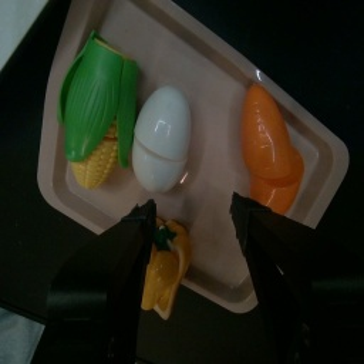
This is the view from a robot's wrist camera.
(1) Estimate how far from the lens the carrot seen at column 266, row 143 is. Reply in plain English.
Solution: 0.154 m from the camera.
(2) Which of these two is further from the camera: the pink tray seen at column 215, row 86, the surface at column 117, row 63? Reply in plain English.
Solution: The pink tray seen at column 215, row 86, I'd say.
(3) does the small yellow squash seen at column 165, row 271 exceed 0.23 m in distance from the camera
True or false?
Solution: False
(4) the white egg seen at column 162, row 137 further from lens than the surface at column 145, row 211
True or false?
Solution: True
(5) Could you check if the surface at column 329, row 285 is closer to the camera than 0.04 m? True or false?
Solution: False
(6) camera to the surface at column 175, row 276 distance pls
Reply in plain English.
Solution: It's about 0.166 m away.
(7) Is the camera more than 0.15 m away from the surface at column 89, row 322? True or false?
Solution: False
